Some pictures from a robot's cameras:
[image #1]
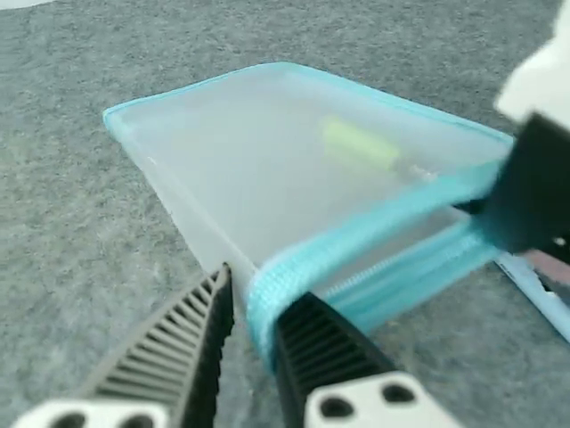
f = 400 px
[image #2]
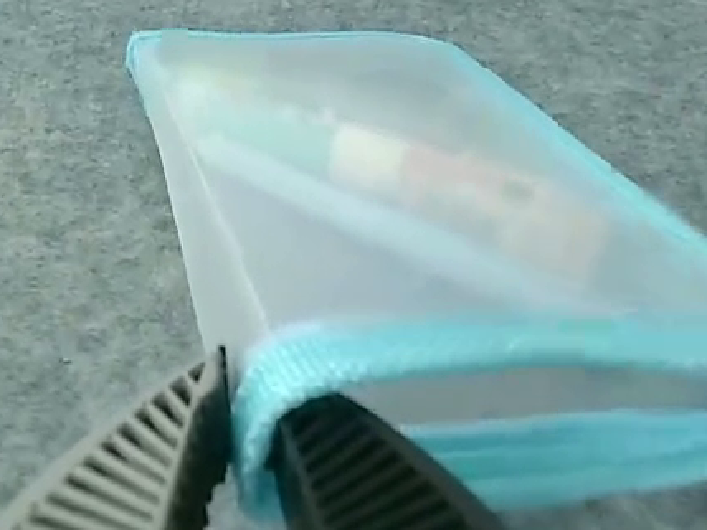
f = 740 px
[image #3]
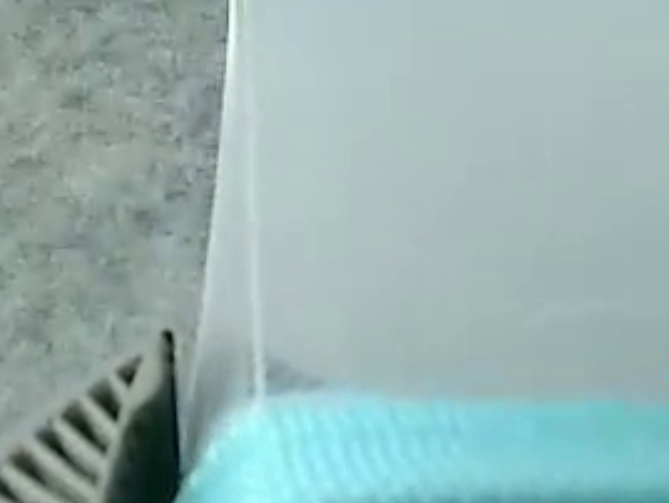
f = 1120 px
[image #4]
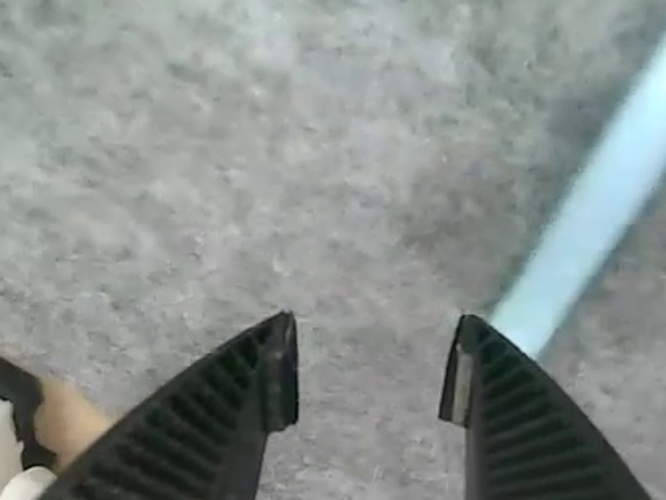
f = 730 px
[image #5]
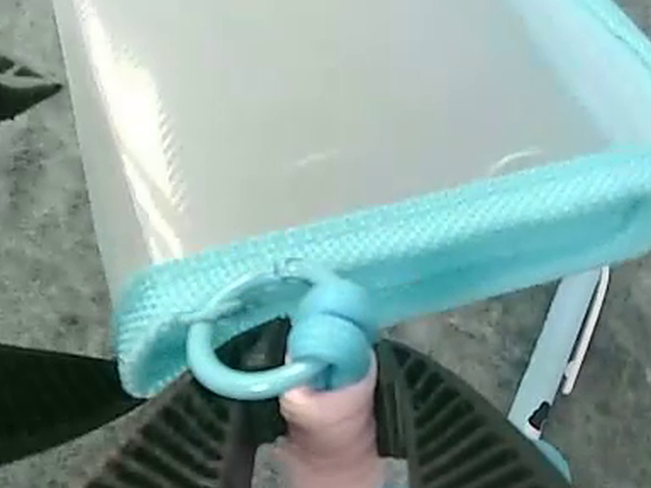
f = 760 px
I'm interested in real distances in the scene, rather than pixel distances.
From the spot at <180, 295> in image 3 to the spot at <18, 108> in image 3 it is 6 cm.
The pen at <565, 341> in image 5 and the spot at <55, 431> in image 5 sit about 15 cm from each other.
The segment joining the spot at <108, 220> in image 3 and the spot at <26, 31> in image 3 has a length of 5 cm.
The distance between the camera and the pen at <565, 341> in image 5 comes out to 23 cm.
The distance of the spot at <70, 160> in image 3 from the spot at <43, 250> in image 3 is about 2 cm.
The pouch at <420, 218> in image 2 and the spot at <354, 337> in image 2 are 10 cm apart.
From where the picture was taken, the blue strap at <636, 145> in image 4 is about 12 cm away.
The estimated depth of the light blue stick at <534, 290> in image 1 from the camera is 19 cm.
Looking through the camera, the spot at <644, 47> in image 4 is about 11 cm away.
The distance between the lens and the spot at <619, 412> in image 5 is 23 cm.
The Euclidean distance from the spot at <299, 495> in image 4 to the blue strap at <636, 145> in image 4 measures 12 cm.
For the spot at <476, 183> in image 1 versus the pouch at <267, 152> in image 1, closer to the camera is the spot at <476, 183> in image 1.
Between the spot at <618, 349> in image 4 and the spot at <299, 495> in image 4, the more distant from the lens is the spot at <299, 495> in image 4.
